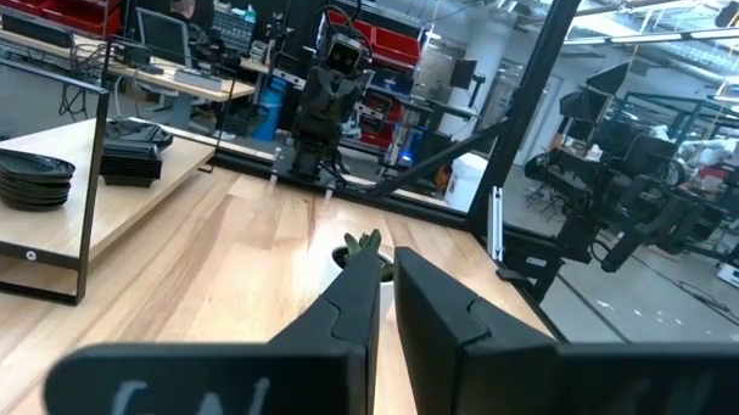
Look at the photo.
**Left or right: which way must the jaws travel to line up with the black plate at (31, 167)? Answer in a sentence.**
It's left for the black plate at (31, 167).

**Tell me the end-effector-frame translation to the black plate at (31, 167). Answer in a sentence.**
The gripper should go 11.7 in to the left, 1.4 in down and 9.4 in forward.

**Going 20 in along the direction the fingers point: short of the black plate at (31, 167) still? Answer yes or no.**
no

